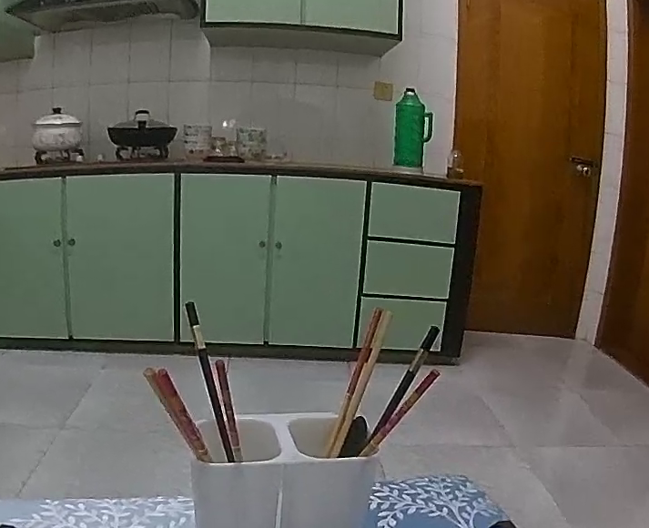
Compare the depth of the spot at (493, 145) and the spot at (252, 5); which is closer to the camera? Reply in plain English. That's the spot at (252, 5).
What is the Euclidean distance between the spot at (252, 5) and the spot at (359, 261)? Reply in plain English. Close to 1.12 m.
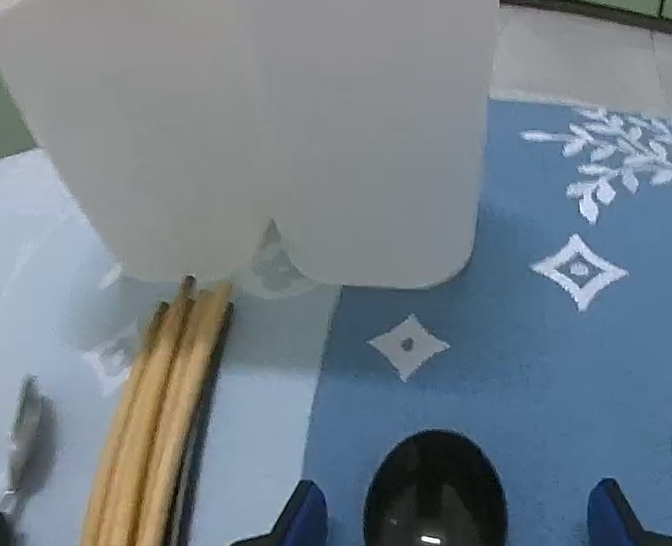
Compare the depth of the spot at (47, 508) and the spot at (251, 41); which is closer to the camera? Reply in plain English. That's the spot at (251, 41).
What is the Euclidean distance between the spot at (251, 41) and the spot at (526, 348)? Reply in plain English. Close to 0.12 m.
